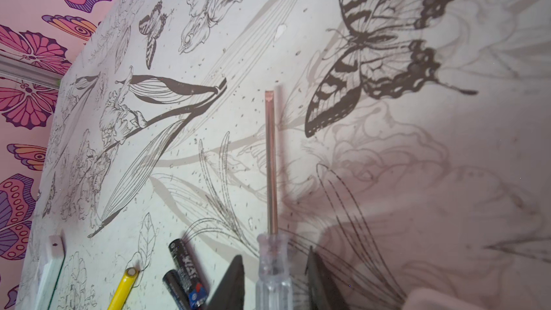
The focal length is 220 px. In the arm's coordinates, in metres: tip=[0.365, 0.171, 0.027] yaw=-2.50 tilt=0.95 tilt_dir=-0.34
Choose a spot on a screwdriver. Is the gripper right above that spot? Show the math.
Screwdriver: pixel (273, 289)
Going straight down, the gripper lands at: (272, 267)
Offset right in the picture ~ 0.004 m
Offset up in the picture ~ -0.006 m
Picture right, in the arm's axes = (cos(yaw), sin(yaw)) = (cos(-2.50), sin(-2.50)) = (-0.801, -0.598)
Picture up, in the arm's axes = (-sin(yaw), cos(yaw)) = (0.598, -0.801)
Move = offset right * picture right + offset up * picture up = 0.004 * (-0.801, -0.598) + (-0.006) * (0.598, -0.801) = (-0.007, 0.002) m
Target = tip + move = (0.365, 0.171) + (-0.007, 0.002) = (0.358, 0.173) m
Length of the move = sqrt((-0.007)**2 + 0.002**2) = 0.007 m
Lined up (within 0.02 m)? 0.007 < 0.02, so yes
